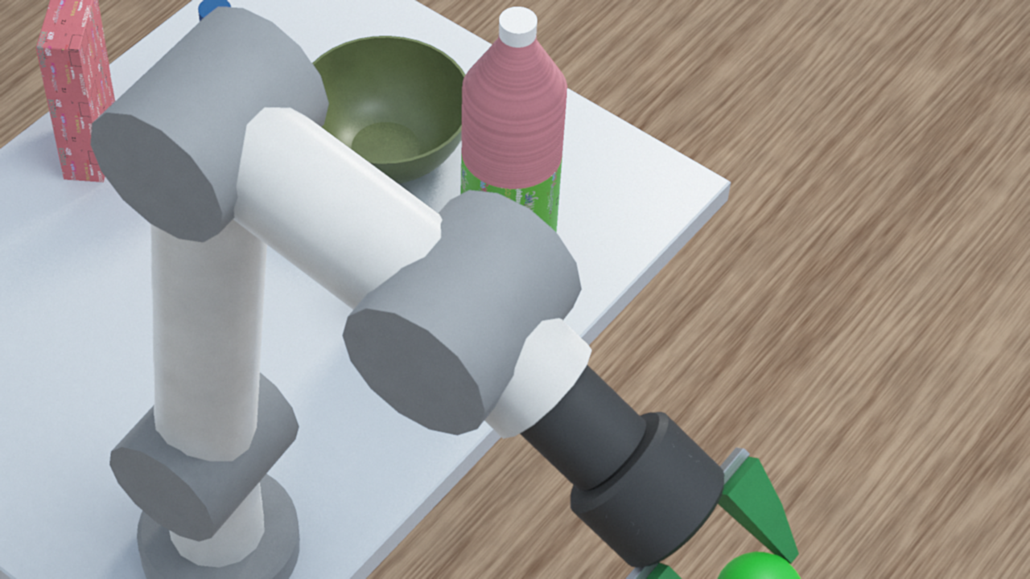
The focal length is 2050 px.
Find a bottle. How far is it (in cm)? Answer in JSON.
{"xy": [515, 120], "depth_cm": 167.8}
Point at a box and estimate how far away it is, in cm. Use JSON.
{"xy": [75, 81], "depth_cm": 182.8}
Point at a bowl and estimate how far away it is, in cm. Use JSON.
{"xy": [393, 103], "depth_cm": 199.4}
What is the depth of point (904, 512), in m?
2.486
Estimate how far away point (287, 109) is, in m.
1.230
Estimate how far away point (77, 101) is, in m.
1.848
